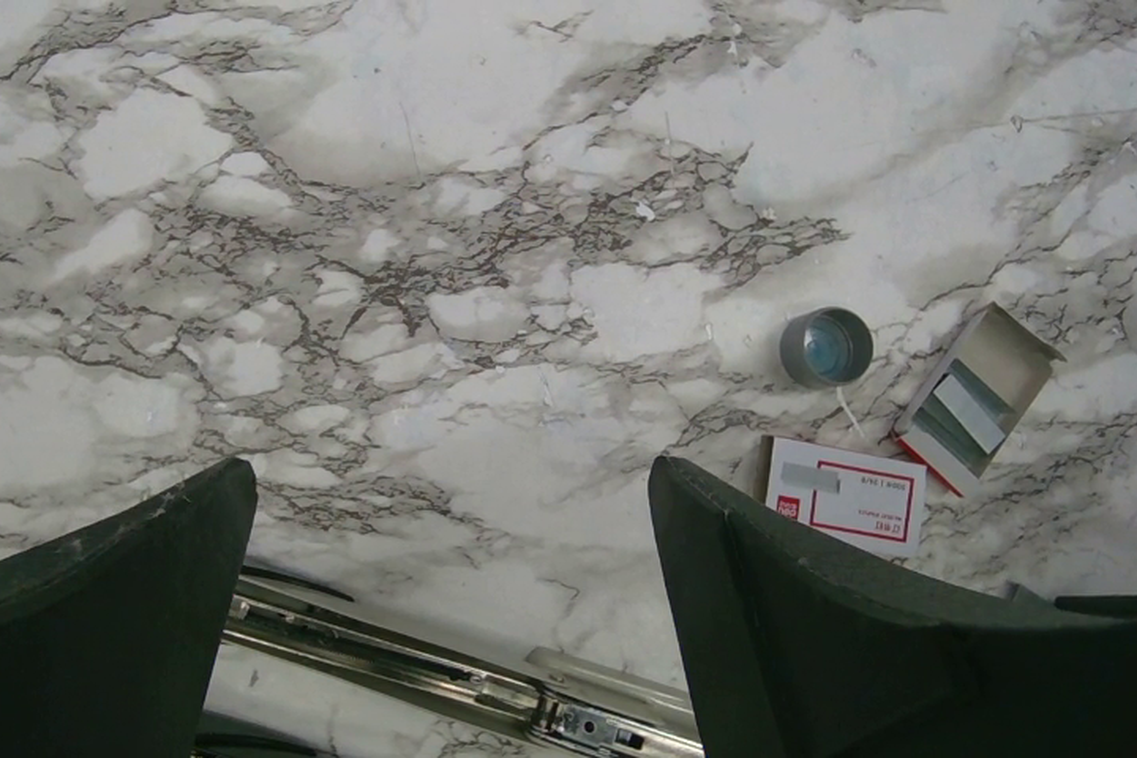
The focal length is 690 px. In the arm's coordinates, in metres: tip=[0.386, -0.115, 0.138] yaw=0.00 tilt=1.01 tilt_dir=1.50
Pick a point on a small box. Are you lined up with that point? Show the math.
Small box: pixel (842, 490)
Going straight down, the gripper lands at: (432, 475)
Offset right in the picture ~ 0.165 m
Offset up in the picture ~ -0.007 m
Picture right, in the arm's axes = (cos(yaw), sin(yaw)) = (cos(0.00), sin(0.00)) = (1.000, 0.000)
Picture up, in the arm's axes = (-sin(yaw), cos(yaw)) = (0.000, 1.000)
Move = offset right * picture right + offset up * picture up = 0.165 * (1.000, 0.000) + (-0.007) * (0.000, 1.000) = (0.165, -0.007) m
New position = tip + move = (0.386, -0.115) + (0.165, -0.007) = (0.551, -0.122) m
Distance to move = sqrt(0.165**2 + (-0.007)**2) = 0.165 m
Lined up (within 0.02 m)? 0.165 >= 0.02, so no
